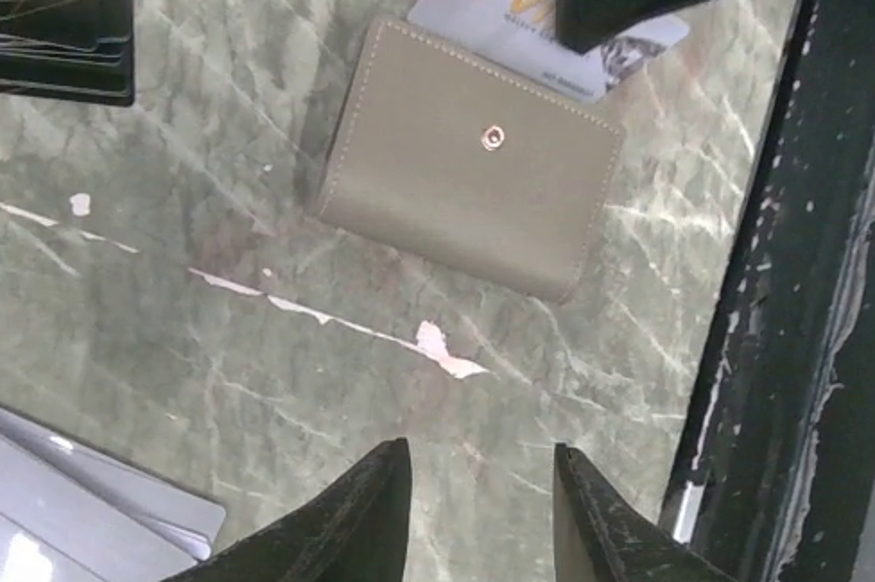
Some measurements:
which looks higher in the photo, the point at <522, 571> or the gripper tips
the gripper tips
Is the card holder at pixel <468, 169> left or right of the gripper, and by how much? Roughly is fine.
left 1 centimetre
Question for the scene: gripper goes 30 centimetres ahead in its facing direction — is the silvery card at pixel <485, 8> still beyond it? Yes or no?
no
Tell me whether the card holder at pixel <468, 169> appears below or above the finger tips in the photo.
above
